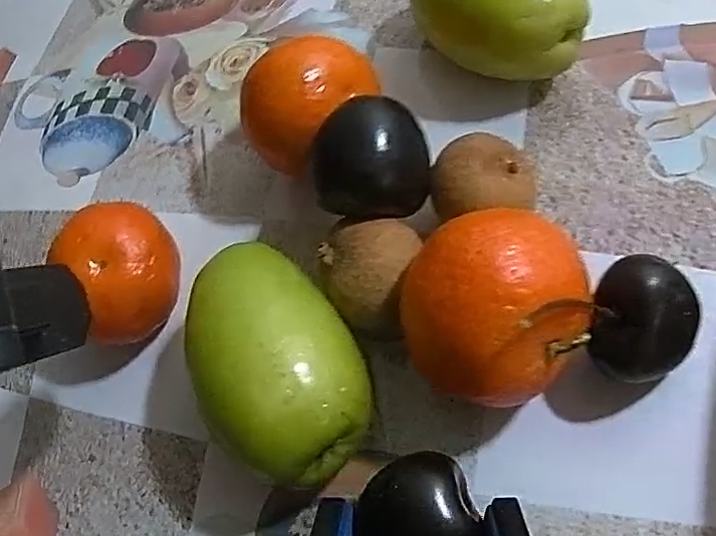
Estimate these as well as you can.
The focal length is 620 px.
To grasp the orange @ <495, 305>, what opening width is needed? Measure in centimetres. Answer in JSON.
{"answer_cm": 4}
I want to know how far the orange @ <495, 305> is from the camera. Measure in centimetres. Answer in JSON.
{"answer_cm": 11}
